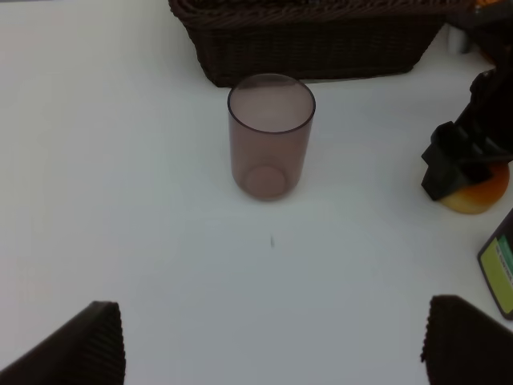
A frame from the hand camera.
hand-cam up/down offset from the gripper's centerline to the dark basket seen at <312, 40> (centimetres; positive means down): -3
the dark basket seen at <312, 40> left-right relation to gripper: right
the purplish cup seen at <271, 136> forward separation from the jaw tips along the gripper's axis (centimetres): 24
